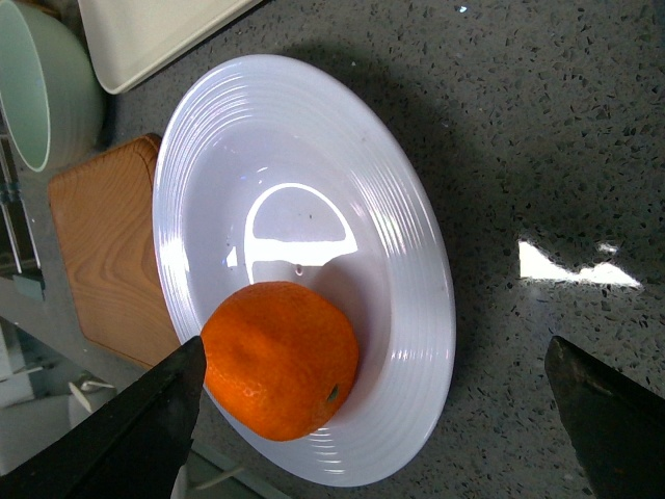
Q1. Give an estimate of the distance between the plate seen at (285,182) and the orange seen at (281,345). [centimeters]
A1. 9.3

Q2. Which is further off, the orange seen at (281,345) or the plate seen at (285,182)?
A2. plate

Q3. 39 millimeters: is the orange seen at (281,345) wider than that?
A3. yes

